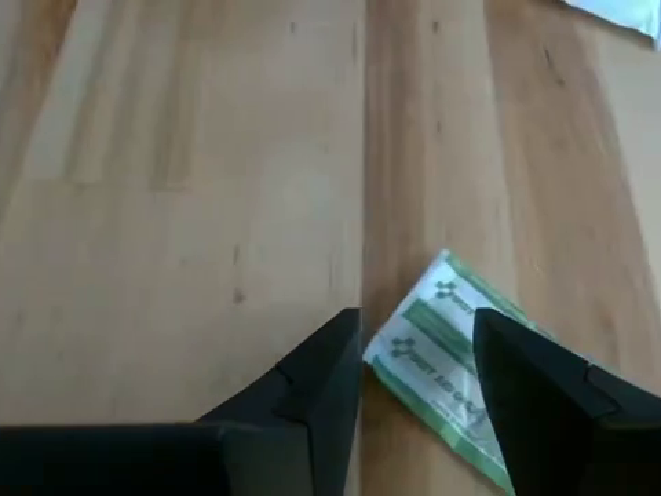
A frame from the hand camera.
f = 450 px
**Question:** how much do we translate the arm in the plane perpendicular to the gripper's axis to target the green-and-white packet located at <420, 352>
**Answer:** left: 0.0 inches, down: 0.3 inches

